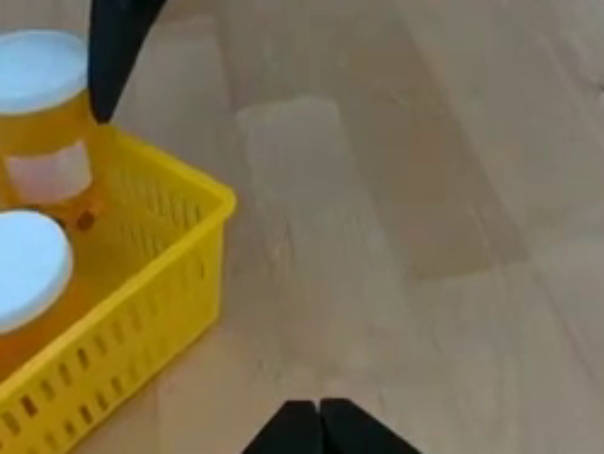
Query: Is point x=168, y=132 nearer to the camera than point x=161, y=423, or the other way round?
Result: point x=161, y=423
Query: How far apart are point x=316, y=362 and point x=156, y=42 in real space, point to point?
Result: 24.0cm
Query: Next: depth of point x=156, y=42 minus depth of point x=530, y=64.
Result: 5.9cm
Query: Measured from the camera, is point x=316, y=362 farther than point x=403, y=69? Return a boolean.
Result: false
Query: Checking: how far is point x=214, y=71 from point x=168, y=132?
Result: 5.1cm
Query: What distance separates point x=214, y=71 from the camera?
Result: 40.7cm
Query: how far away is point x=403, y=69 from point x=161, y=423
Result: 21.4cm
